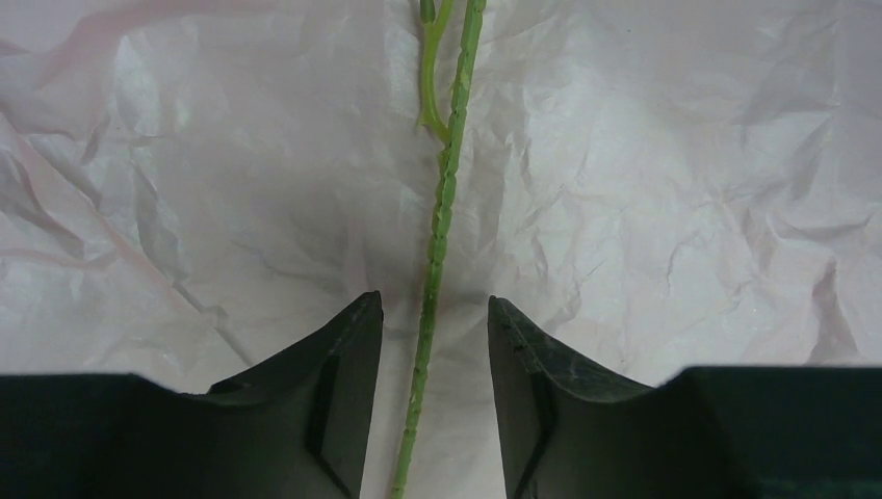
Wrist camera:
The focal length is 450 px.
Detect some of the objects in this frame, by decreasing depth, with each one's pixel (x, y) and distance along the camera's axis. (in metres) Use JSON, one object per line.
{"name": "green plant stem", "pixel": [448, 158], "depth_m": 0.143}
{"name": "white plastic sheet", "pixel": [190, 190], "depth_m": 0.142}
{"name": "green plant stem", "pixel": [434, 31], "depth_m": 0.132}

